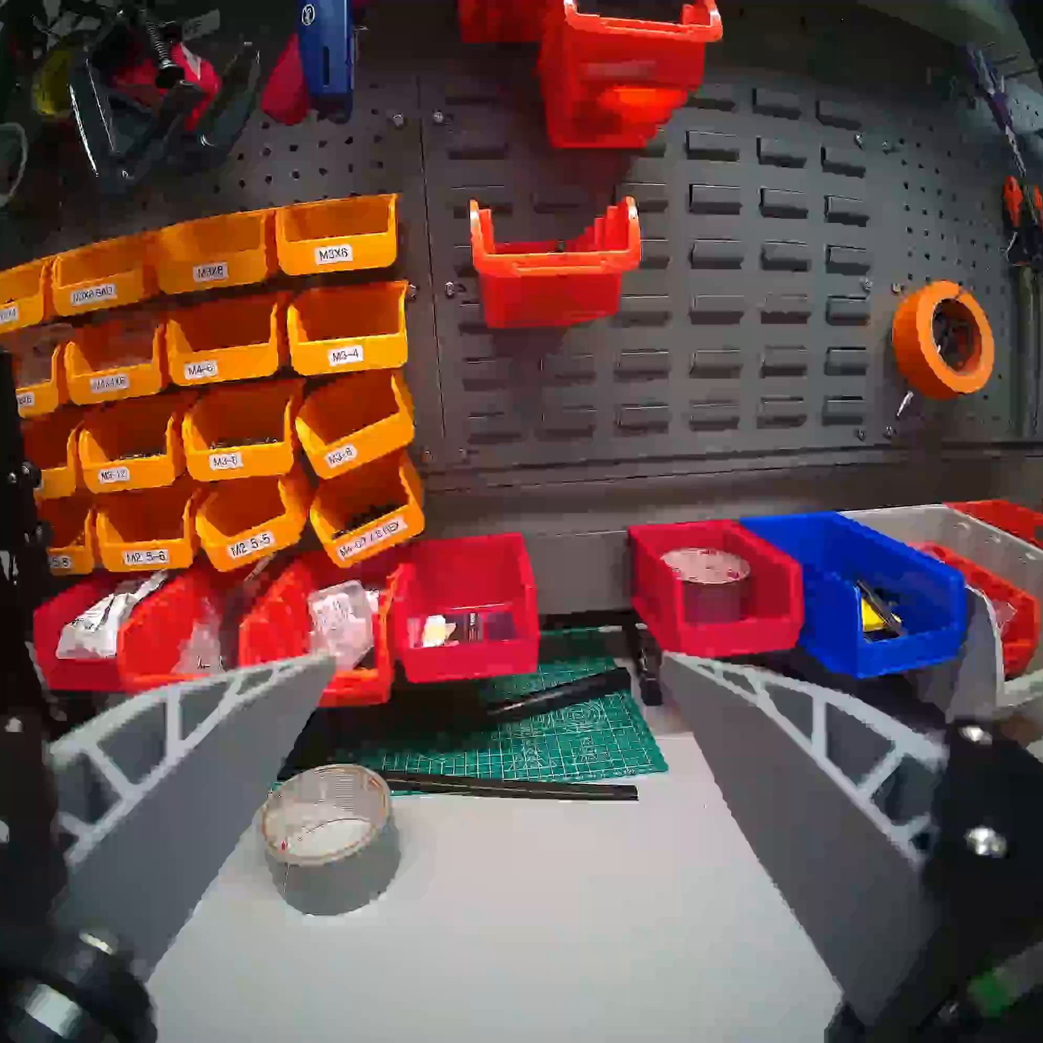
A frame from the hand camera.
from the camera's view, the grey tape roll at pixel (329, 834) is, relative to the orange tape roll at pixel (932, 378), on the left.
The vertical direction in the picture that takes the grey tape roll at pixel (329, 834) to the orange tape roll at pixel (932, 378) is up.
